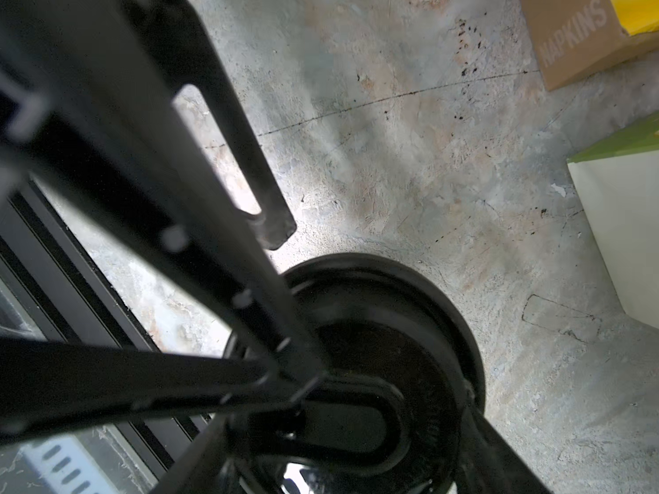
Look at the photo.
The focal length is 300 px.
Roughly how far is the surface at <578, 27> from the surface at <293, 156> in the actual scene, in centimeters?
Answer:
Roughly 16.6 centimeters.
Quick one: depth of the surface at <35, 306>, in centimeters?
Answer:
22.2 centimeters, roughly.
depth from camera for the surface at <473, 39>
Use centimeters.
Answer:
About 18.4 centimeters from the camera.
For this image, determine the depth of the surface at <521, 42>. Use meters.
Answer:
Roughly 0.182 meters from the viewpoint.
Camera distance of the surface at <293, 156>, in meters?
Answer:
It's about 0.200 meters away.
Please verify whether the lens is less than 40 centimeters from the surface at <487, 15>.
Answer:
yes
